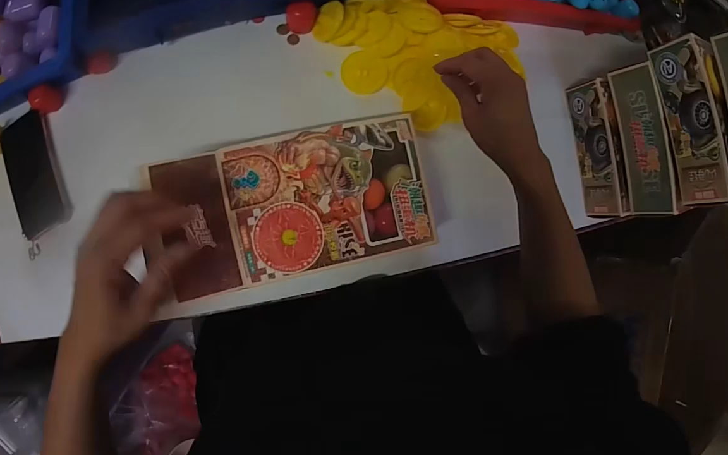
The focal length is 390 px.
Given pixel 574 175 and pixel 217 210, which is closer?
pixel 217 210

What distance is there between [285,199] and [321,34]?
0.651 feet

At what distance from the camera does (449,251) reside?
0.444 meters

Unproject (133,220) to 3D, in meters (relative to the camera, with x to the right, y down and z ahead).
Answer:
(-0.145, -0.005, 0.214)

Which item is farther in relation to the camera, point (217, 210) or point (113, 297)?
point (217, 210)

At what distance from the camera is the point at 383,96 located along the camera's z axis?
442 mm

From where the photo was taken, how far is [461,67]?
31.7 cm

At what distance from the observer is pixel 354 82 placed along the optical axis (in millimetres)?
410

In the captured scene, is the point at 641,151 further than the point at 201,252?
Yes

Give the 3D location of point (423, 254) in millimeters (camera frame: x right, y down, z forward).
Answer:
(68, 30, 444)

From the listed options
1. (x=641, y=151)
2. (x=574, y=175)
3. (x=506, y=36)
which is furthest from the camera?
(x=574, y=175)

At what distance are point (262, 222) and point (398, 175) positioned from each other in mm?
134

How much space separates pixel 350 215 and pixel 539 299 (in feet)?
0.667

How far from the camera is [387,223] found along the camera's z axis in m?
0.369

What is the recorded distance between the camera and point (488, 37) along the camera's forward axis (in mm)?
436

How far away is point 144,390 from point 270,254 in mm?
861

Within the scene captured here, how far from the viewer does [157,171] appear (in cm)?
29.1

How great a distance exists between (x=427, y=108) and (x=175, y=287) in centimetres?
32.4

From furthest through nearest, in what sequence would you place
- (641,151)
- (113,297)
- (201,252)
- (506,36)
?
1. (506,36)
2. (641,151)
3. (201,252)
4. (113,297)

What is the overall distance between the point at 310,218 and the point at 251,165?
0.230ft

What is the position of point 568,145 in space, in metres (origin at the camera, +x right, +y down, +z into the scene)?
(0.286, -0.115, 0.482)

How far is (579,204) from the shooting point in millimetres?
486

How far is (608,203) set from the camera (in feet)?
1.438
